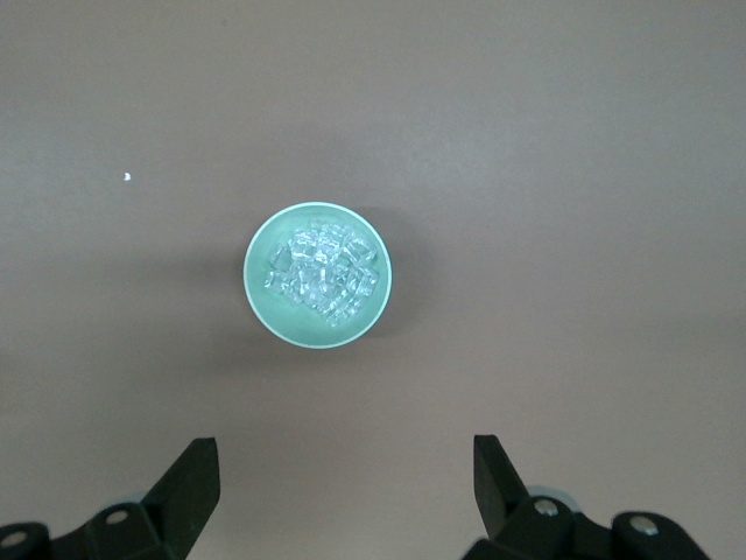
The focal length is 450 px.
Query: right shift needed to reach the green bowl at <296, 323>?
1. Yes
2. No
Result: 2
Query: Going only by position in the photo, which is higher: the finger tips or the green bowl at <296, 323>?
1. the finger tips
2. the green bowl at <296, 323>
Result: 2
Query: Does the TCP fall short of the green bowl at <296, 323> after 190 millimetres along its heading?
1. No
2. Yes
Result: 2
